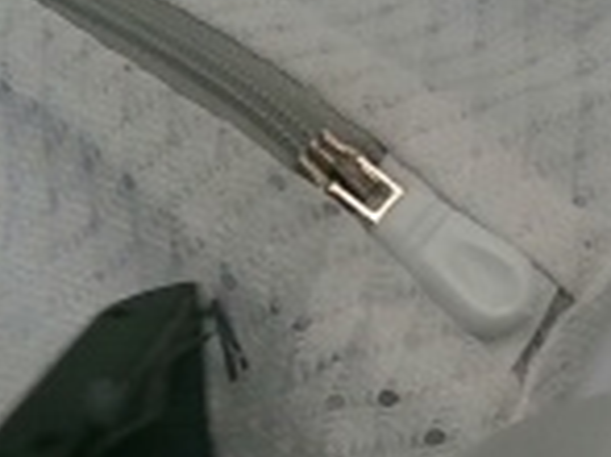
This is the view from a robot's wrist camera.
**What's the depth of the point at 255,159 in this frame? Round it.**
0.10 metres

**What distance is the point at 559,238 from the camera at? Round it.**
0.09 metres

**Tell me which of the point at 168,425 and the point at 176,122 is more distant from the lens.**
the point at 176,122

**camera to the point at 463,280 distance pls
Round it.**
0.09 metres

**Depth to the point at 122,193, please. Round it.**
0.10 metres

**Estimate how far from the lens the point at 305,400 is. Round it.**
0.09 metres

**How far does the point at 176,122 sit from the point at 559,238? Round it.**
0.04 metres

**From the point at 305,400, how far is the point at 255,159? Round it.**
0.03 metres

